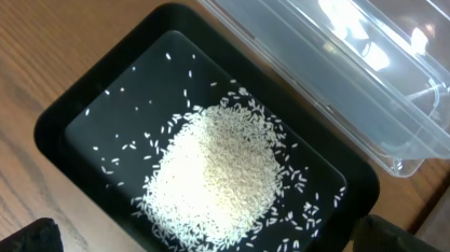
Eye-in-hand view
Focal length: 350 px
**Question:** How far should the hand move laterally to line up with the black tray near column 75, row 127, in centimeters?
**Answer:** Left by 13 cm

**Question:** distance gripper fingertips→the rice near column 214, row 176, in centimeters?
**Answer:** 25 cm

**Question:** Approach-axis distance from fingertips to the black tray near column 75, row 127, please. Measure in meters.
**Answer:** 0.22 m

